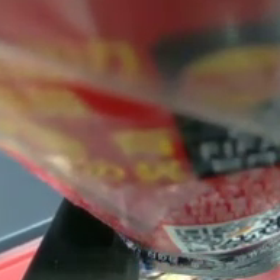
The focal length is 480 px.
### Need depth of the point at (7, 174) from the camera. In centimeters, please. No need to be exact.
30

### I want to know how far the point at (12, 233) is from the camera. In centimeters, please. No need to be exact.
28

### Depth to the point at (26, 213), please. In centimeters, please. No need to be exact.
29

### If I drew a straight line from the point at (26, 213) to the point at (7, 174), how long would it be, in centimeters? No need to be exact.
3

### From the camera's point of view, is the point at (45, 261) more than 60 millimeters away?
yes

